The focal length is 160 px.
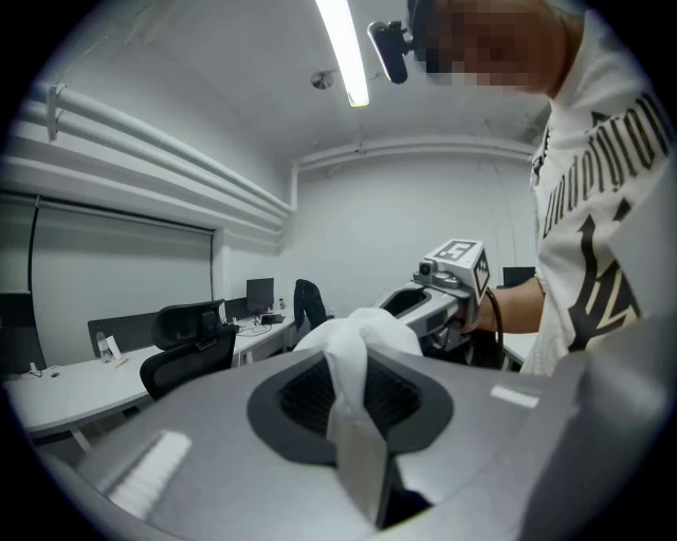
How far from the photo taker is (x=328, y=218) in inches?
86.22

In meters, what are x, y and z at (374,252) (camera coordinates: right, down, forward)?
(0.456, -0.218, 2.004)

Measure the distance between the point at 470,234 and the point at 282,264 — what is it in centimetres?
263.0

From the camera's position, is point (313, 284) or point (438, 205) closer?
point (313, 284)

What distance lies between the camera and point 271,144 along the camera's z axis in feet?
6.099

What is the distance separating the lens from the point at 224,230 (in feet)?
4.812

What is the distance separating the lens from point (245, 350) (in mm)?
985

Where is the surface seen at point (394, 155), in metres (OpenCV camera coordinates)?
(0.776, -1.609, 1.923)

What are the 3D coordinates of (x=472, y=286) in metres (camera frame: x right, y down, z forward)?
(0.172, 0.023, 0.171)

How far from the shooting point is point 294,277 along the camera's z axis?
7.653ft

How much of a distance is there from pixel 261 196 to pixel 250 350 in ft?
4.376

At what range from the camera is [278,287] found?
2.340 m

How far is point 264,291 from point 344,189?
1.732m

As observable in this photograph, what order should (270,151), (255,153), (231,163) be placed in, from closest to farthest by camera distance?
(231,163) → (255,153) → (270,151)

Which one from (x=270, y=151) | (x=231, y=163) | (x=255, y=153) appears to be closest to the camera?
(x=231, y=163)

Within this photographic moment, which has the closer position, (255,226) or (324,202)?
(255,226)

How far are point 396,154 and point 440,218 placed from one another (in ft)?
3.607

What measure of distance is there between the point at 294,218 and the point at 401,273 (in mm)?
1736

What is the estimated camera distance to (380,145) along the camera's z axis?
158.2 centimetres

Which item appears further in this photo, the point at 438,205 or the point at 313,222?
the point at 313,222

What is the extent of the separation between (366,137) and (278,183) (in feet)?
4.743

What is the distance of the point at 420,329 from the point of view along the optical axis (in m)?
0.150

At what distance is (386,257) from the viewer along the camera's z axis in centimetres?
196.0
